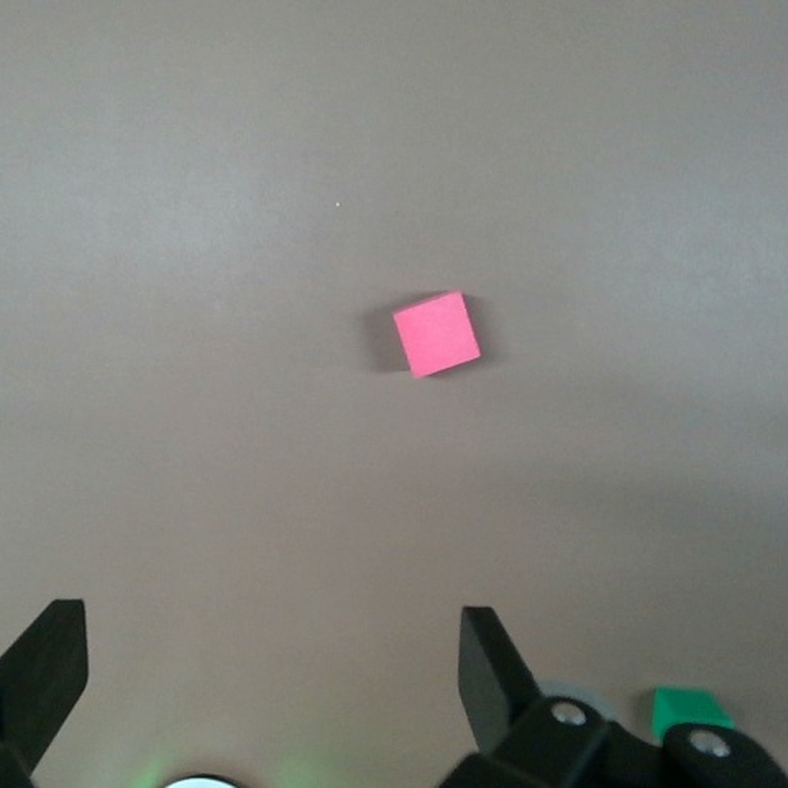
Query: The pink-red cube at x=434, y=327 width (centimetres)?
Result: That'd be about 6.1 centimetres.
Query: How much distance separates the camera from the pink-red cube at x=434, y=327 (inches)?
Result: Depth: 21.4 inches.
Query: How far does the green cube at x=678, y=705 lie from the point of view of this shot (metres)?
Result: 0.615 metres, roughly.
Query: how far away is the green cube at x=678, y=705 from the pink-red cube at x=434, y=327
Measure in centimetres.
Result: Roughly 44.5 centimetres.
